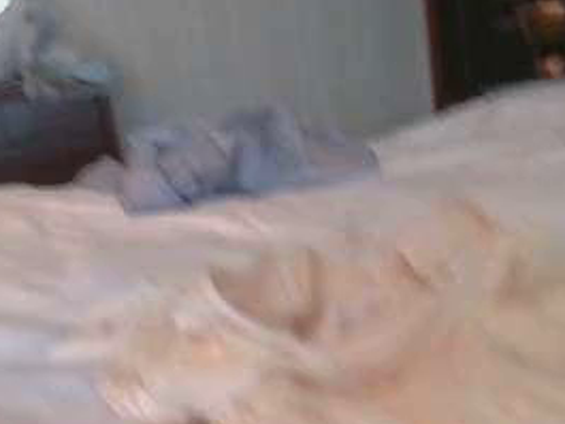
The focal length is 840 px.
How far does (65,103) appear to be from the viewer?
3070mm

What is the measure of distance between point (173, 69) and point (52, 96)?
2.470 ft

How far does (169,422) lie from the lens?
16.21 inches

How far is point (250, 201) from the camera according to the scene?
113.4cm

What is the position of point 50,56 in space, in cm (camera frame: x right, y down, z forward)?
(-83.8, -55.7, 303.9)

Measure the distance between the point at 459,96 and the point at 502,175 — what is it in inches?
116.99

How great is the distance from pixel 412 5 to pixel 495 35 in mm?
407

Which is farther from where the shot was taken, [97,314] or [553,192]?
[553,192]

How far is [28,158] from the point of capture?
3.046m

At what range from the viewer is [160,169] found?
1176mm

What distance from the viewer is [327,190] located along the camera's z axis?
3.661 feet

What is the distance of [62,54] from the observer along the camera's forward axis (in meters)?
3.066

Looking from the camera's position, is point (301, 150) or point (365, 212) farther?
point (301, 150)

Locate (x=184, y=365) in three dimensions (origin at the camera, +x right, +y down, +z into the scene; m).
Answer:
(-0.050, 0.078, 0.422)

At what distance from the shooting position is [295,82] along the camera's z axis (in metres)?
3.838

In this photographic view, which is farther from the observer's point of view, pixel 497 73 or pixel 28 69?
pixel 497 73

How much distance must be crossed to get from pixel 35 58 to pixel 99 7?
612 mm
